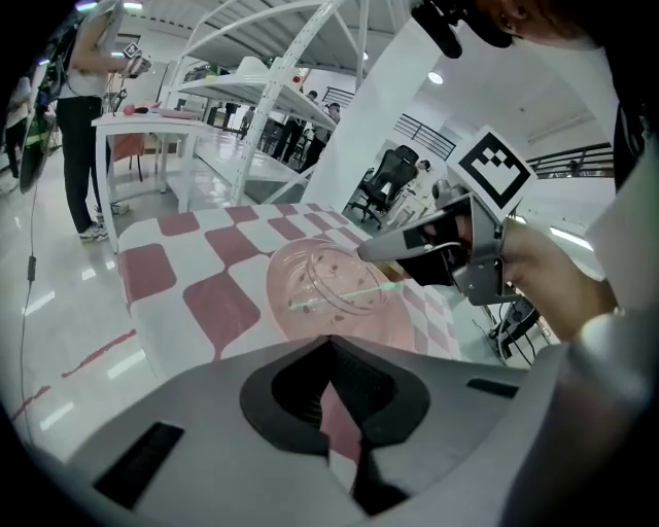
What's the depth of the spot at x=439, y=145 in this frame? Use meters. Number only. 3.842
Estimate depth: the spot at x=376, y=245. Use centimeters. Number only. 16.1
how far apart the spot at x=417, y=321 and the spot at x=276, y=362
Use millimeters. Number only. 349
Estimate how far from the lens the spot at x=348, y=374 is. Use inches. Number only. 3.1
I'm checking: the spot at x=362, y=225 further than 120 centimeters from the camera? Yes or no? Yes.
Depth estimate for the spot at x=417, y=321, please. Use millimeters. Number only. 314
